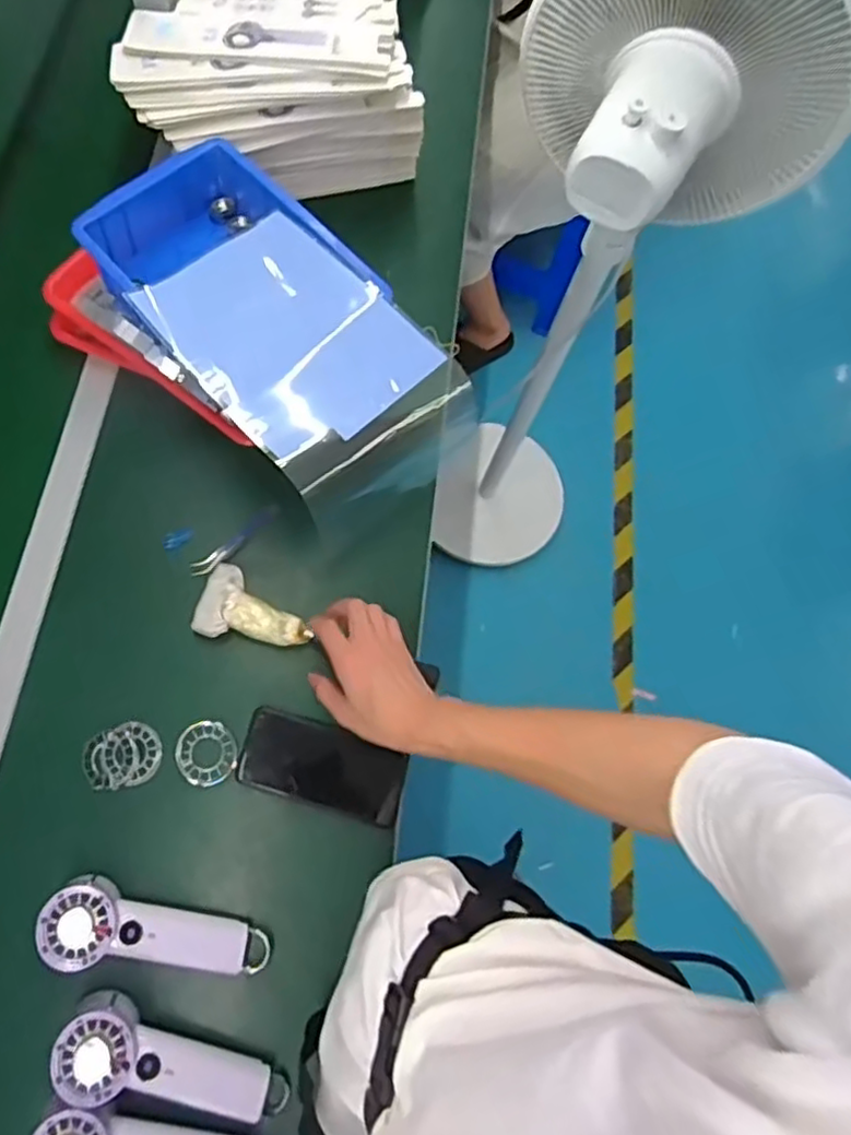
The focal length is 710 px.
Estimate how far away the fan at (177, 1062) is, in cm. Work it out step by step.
Endpoints: (48, 1062), (289, 1086)
True span ≈ 20.5 cm
Apparent span = sqrt((289 - 48)^2 + (1086 - 1062)^2) = 242 px
Depth = focal length * true span / apparent span = 710 * 20.5 / 242 = 60.1 cm
